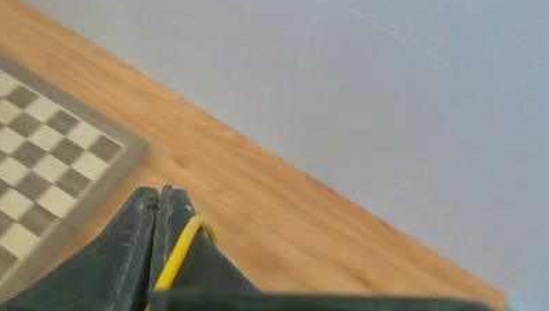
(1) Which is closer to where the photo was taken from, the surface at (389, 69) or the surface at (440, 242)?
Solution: the surface at (389, 69)
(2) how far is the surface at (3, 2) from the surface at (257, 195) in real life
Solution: 0.453 m
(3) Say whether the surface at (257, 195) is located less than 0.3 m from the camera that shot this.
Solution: no
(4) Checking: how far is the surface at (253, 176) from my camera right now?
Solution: 0.733 m
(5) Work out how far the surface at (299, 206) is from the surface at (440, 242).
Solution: 0.167 m
